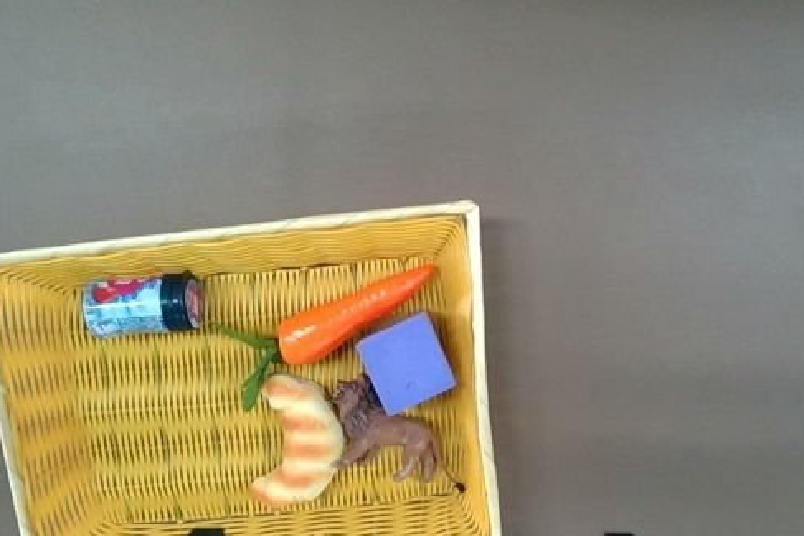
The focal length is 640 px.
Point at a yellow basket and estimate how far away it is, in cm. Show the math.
Location: (134, 447)
Edge pixels: (2, 438), (486, 381)
Size in the image = √((486 − 2)² + (438 − 381)²) = 487 px
Actual size ≈ 38.1 cm
Distance = focal length × actual size / size in the image = 640 × 38.1 / 487 = 50.1 cm
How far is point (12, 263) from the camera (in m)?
0.47
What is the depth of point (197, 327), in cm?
52.2
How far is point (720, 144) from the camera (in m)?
0.55
